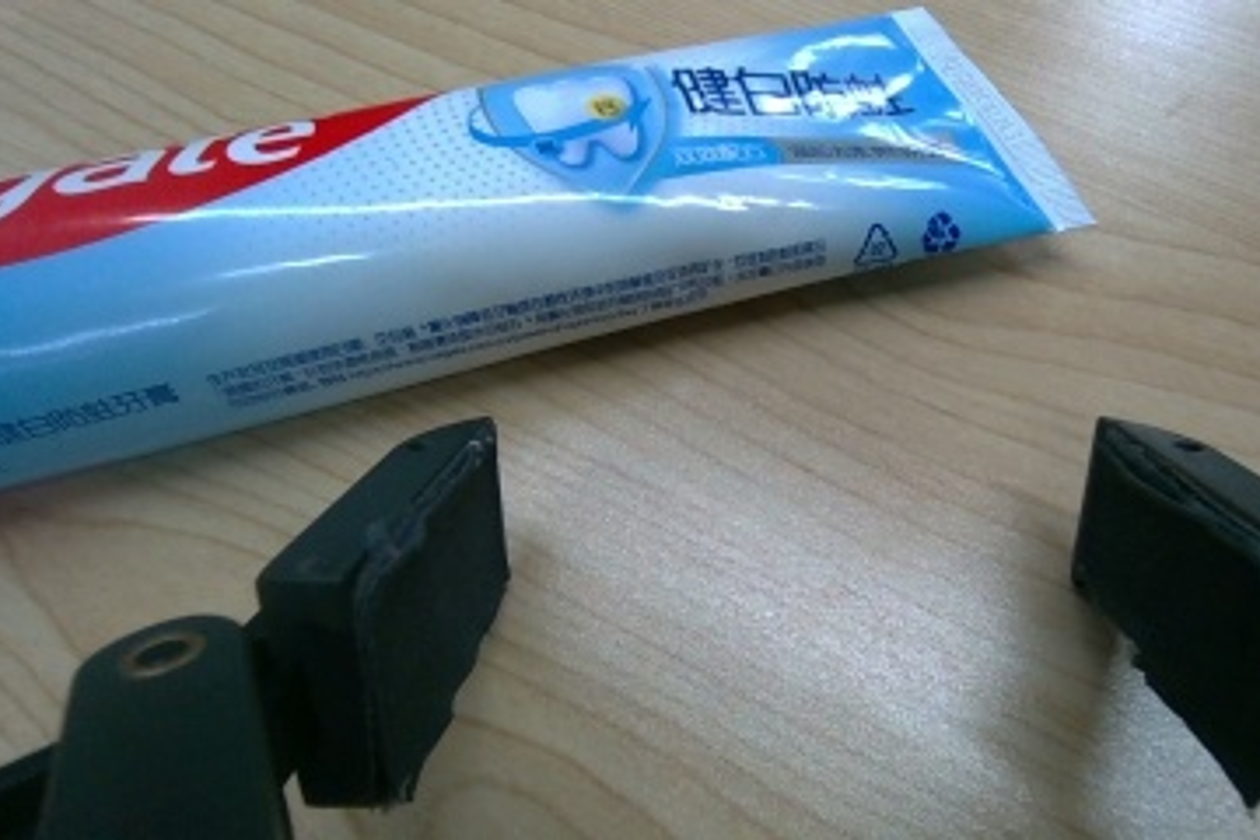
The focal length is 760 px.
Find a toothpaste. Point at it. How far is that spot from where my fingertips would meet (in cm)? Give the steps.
Where the fingertips would meet: at (783, 463), depth ~ 11.2 cm
Toothpaste: at (243, 278), depth ~ 9.2 cm
Ahead = object depth - fingertip depth = 9.2 - 11.2 = -2.0 cm
Right of the fingertips ~ -6.7 cm
Down from the fingertips ~ -2.4 cm
Distance = sqrt(ahead**2 + right**2 + down**2) = sqrt((-2.0)**2 + (-6.7)**2 + (-2.4)**2) = 7.4 cm
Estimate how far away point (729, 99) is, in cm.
11.7
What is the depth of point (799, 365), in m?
0.120
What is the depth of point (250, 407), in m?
0.101
